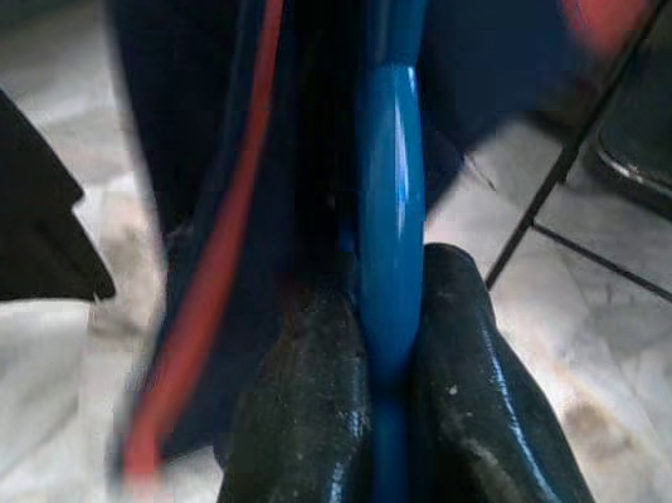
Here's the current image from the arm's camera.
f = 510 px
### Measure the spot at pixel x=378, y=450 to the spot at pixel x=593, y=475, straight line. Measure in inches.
35.1

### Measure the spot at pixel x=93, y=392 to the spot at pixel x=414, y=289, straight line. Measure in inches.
34.3

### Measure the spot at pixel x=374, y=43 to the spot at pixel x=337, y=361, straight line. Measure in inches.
1.9

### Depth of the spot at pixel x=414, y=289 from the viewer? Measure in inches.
2.8

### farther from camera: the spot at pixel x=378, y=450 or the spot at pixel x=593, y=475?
spot at pixel x=593, y=475

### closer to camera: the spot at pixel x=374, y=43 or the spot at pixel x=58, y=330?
spot at pixel x=374, y=43

